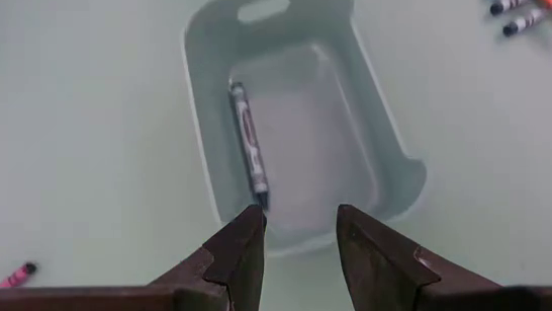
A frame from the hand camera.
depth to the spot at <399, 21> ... 25 cm.
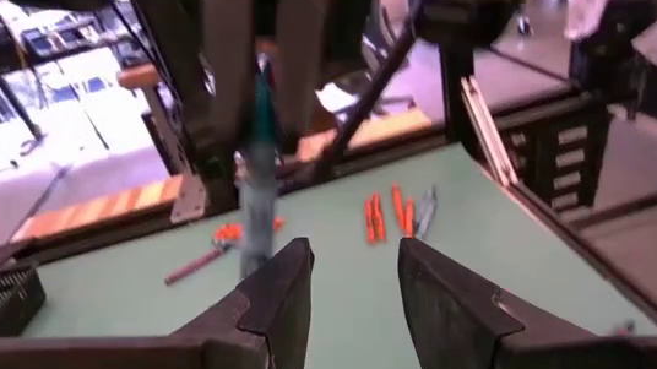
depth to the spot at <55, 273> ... 55 cm.
